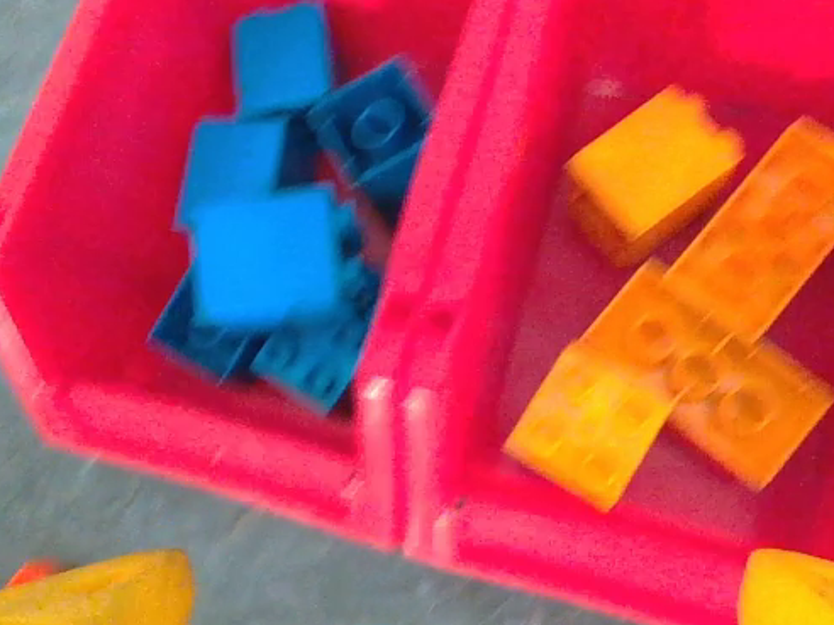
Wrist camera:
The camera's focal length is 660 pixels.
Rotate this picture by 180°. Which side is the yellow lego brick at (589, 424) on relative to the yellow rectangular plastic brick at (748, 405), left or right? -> Right.
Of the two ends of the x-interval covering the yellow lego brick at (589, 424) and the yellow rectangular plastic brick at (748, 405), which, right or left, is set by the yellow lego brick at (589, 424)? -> Left.
